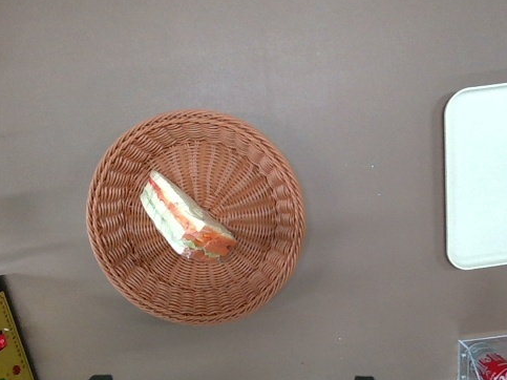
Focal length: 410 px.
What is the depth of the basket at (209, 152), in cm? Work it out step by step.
Real size ≈ 28.9 cm
Edge pixels: (87, 217), (303, 217)
Apparent size = 303 − 87 = 216 px
Distance from the camera = focal length × real size ÷ apparent size = 410 × 28.9 ÷ 216 = 54.9 cm
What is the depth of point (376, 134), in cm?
58.0
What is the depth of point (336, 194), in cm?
59.9
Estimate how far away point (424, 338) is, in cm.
66.2
